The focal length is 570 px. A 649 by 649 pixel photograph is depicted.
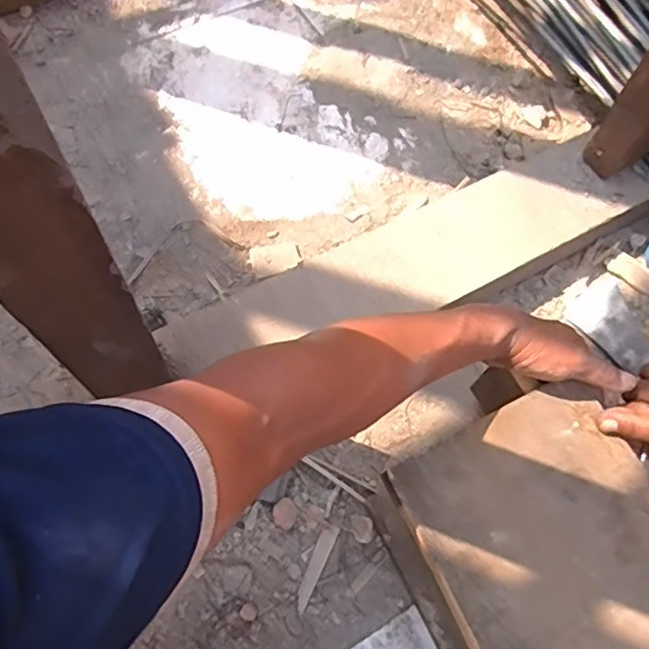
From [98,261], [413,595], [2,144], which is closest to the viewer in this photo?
[2,144]

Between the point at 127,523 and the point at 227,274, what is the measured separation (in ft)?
1.503

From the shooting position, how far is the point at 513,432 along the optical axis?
18.68 inches

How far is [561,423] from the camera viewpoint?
1.570 ft

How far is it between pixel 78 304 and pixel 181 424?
0.121m

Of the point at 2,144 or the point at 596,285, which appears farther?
the point at 596,285

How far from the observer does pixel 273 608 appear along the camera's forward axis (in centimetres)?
54.7

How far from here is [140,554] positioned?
225 mm

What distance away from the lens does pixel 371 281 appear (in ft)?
1.993

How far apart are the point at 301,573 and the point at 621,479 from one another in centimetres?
29.7

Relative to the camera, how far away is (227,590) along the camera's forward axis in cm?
55.0

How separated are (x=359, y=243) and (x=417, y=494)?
0.281m

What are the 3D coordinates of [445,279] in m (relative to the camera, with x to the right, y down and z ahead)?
(0.130, -0.049, 0.611)

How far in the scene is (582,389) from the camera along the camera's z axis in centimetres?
48.9

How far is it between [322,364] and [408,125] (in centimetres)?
54.2

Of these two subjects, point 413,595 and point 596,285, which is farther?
point 596,285

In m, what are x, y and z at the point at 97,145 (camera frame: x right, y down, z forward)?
(-0.295, -0.233, 0.723)

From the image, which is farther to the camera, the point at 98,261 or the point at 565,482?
the point at 565,482

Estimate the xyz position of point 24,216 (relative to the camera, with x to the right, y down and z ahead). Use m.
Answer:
(-0.137, -0.050, 0.255)

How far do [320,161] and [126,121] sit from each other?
0.265 m

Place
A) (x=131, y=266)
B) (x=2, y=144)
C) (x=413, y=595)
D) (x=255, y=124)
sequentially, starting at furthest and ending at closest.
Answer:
(x=255, y=124) > (x=131, y=266) > (x=413, y=595) > (x=2, y=144)

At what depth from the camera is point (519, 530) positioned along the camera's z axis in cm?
44.1

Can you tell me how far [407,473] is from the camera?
1.481 ft
